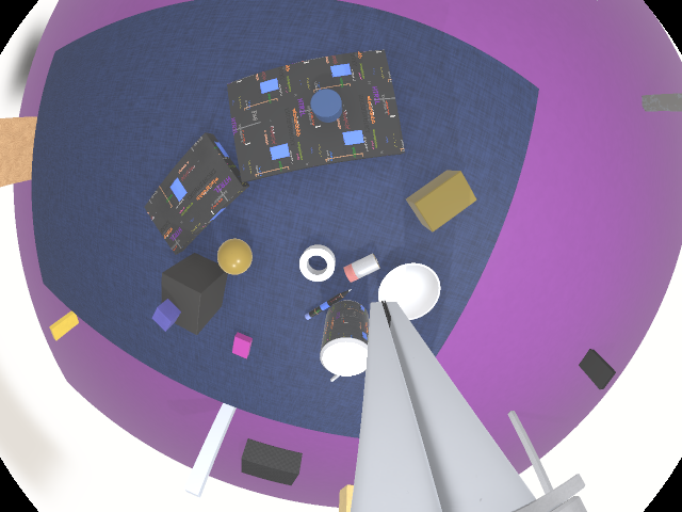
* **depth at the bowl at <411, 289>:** 39.6 centimetres
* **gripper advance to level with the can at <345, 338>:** 13.1 centimetres
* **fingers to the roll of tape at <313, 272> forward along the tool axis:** 22.7 centimetres
